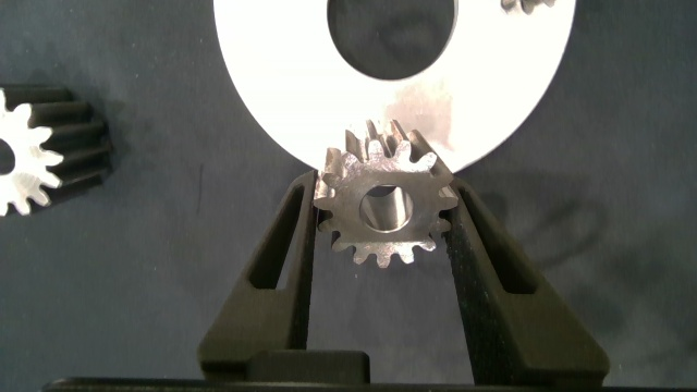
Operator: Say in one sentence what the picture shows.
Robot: A gripper is holding a small metal gear above a dark surface, with a bright round plate and other toothed parts nearby.
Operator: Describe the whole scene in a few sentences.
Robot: Two dark gripper fingers hold a metal gear with a round hole through its center. Behind it, a bright, flat ring-shaped disc lies on a dark surface, with part of another toothed piece visible at the top right. Another gear sits at the left edge of the view.
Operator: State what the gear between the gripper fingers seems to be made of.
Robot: It seems to be made of metal.
Operator: How much more distant from the viewpoint is the white disc plate at (272, 88) than the point at (520, 354) (centimeters)?
Robot: 8.0 cm
Operator: Tell me how far into the scene the larger gear at (26, 152) sits, measured from the camera. Report lengths in centimeters.
Robot: 13.2 cm
